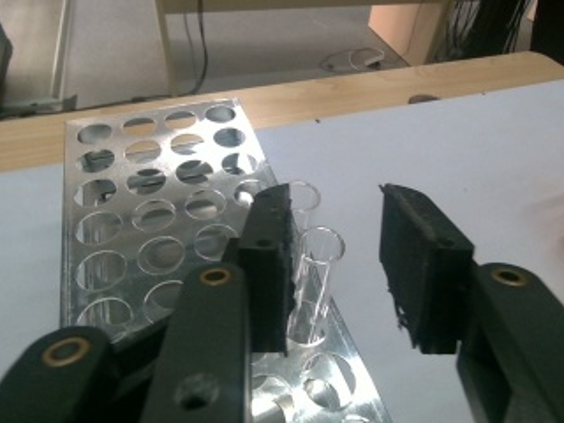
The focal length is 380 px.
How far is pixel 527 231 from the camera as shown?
279mm

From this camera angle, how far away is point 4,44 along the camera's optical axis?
155.4cm

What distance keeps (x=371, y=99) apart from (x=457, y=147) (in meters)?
0.122

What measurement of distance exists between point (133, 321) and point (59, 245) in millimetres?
144

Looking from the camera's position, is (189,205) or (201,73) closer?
(189,205)

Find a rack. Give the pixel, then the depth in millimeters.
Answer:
(143, 203), 184 millimeters

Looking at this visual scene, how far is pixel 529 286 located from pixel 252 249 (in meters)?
0.052

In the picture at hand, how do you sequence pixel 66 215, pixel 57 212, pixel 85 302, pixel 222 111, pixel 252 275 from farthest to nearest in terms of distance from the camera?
pixel 57 212
pixel 222 111
pixel 66 215
pixel 85 302
pixel 252 275

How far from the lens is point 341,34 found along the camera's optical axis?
79.59 inches

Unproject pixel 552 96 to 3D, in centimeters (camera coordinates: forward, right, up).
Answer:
(41.3, 30.3, 12.9)

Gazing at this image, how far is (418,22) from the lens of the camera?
1.656 meters

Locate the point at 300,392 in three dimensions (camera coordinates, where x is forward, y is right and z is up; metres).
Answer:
(0.129, 0.006, -0.061)

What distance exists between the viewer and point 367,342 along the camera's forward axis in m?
0.218

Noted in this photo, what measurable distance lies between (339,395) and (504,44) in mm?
1532

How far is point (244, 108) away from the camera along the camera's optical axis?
40.3 centimetres

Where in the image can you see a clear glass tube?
[318,265]

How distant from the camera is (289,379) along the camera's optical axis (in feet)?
0.433

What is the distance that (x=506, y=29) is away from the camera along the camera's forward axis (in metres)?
1.250

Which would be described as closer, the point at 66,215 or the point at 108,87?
the point at 66,215
